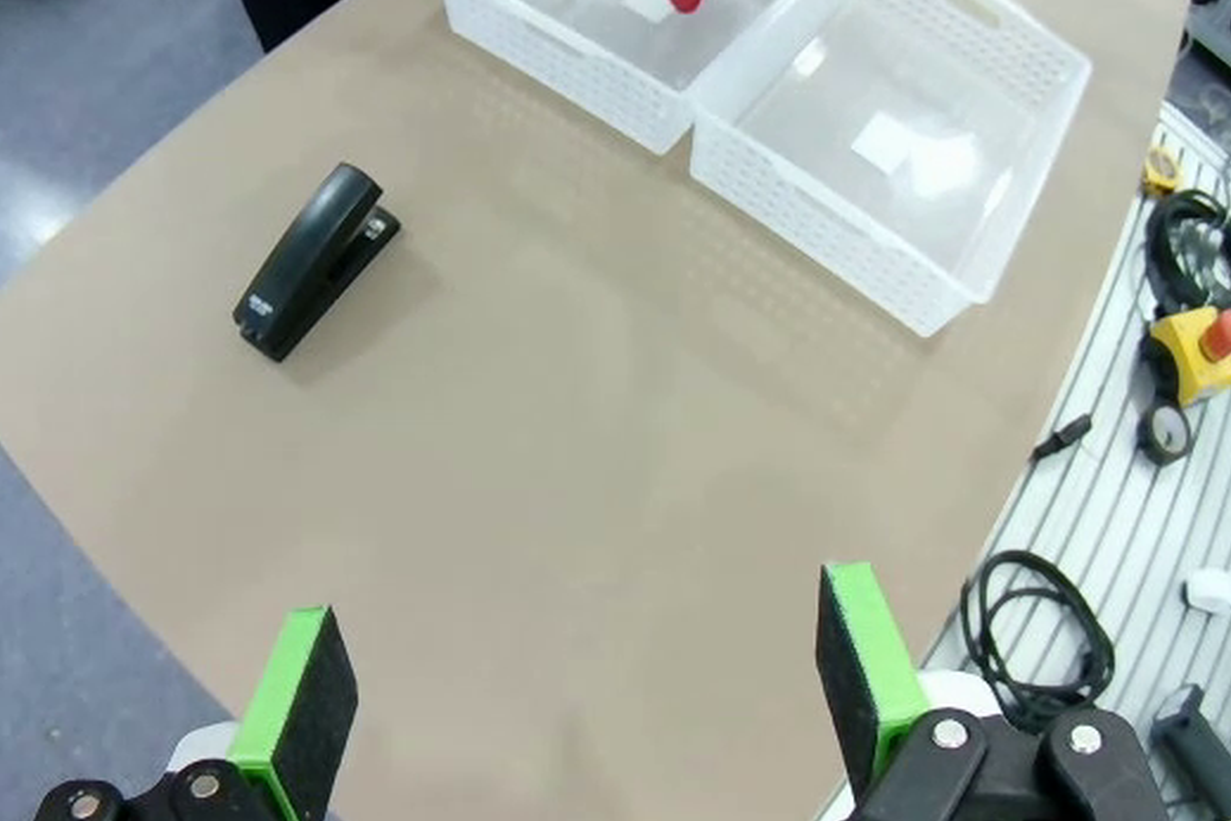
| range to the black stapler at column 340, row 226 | 48.5cm |
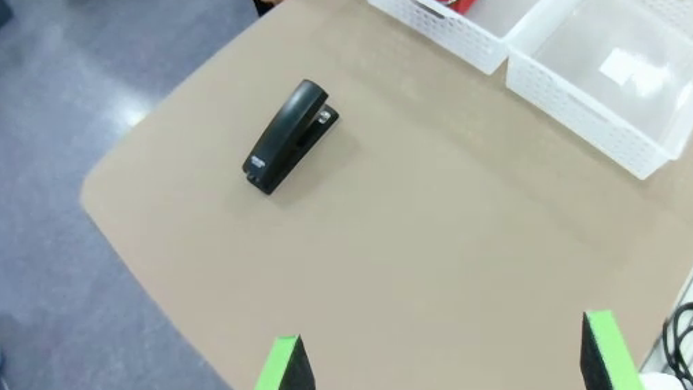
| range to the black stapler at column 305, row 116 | 48.8cm |
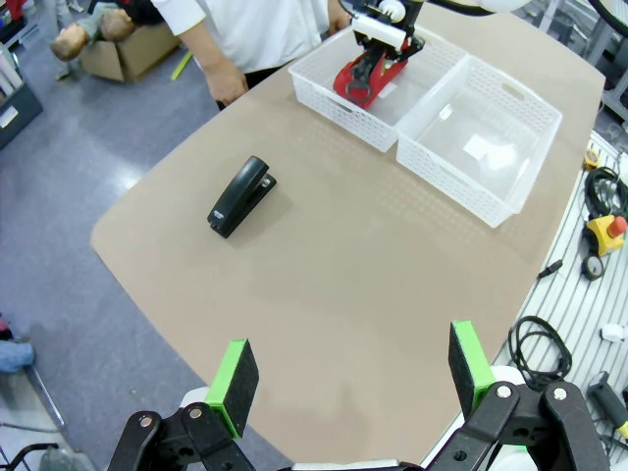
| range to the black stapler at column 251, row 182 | 48.5cm |
